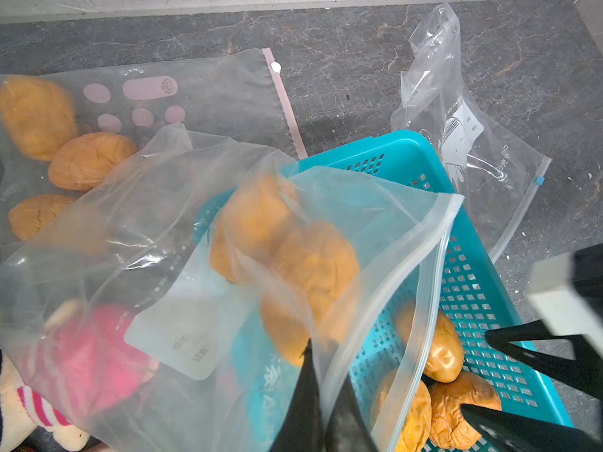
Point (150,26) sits 39.5 cm from the camera.
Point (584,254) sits 11.4 cm from the camera.
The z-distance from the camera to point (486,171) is 38.9 cm.
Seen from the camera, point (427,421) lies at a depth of 25.7 cm.
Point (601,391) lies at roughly 12.5 cm from the camera.
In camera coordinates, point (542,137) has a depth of 41.5 cm.
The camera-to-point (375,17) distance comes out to 43.8 cm.
